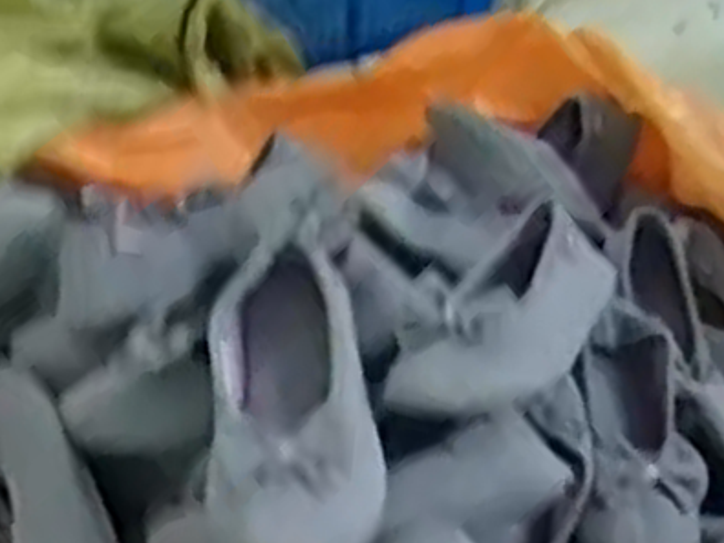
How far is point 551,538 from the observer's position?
0.867 m

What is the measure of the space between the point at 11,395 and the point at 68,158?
0.453 metres

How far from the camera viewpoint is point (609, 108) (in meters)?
1.427

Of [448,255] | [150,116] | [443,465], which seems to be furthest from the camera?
[150,116]

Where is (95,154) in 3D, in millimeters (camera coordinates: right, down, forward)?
(-253, -112, 1352)

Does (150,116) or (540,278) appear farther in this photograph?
(150,116)

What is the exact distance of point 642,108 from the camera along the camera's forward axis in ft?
4.496

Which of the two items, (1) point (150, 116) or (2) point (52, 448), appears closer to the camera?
(2) point (52, 448)

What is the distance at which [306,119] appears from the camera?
134.0 centimetres

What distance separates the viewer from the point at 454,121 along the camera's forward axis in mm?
1371

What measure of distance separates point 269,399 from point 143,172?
1.842 ft

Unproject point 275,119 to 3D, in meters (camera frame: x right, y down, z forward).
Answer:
(-0.082, -0.143, 1.336)

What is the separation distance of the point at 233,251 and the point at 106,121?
39.5 centimetres

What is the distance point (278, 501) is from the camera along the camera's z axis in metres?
0.767

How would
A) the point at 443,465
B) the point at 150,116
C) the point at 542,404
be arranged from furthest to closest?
the point at 150,116 → the point at 542,404 → the point at 443,465

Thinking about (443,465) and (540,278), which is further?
(540,278)

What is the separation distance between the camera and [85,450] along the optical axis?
0.900 metres

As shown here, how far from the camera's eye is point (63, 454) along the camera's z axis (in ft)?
2.935

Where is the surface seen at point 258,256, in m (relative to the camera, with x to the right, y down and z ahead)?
(-0.065, -0.009, 0.901)

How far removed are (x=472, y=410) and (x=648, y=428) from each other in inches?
8.92

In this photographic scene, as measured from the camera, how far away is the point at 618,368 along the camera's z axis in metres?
1.014

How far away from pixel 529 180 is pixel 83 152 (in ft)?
1.386

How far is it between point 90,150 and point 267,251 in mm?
507
